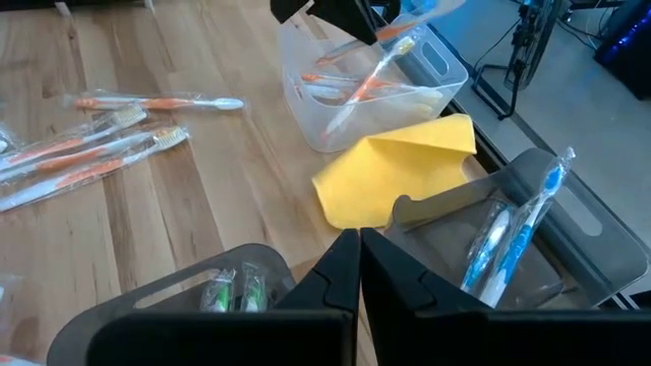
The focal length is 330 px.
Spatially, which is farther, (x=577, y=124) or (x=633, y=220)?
(x=577, y=124)

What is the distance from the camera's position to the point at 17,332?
244mm

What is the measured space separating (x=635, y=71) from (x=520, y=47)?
3.963ft

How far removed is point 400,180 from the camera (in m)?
0.371

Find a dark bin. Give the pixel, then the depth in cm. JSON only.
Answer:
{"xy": [529, 177], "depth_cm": 33.0}

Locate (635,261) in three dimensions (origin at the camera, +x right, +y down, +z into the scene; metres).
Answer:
(0.258, 0.067, 0.277)

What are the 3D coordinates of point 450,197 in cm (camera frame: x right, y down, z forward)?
(12.1, 1.5, 33.5)

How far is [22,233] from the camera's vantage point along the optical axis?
0.283 m

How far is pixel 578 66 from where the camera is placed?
7.676ft

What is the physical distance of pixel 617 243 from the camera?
290mm

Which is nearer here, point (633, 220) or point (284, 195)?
point (284, 195)

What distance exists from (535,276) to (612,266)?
0.208 feet

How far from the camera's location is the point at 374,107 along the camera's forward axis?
390 mm

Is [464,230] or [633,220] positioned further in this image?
[633,220]

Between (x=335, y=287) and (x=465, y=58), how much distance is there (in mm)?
2418

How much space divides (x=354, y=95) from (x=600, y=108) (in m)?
2.418

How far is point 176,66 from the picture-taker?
16.84 inches

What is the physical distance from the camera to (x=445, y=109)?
44.0cm
